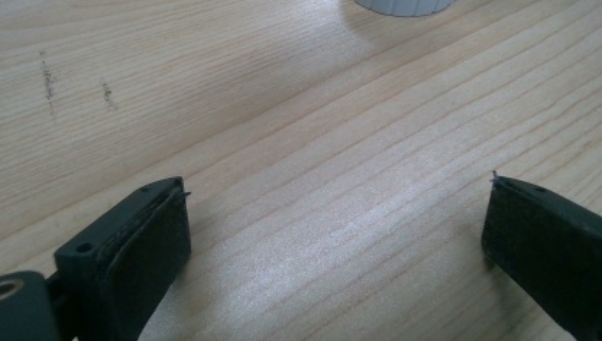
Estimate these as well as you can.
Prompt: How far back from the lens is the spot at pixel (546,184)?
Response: 105 mm

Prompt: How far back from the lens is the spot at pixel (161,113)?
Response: 120 mm

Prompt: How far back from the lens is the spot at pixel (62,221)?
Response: 101 mm

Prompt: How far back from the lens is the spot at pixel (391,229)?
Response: 99 mm

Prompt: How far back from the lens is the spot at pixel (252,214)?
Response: 101 mm

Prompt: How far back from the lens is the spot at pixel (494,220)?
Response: 83 mm

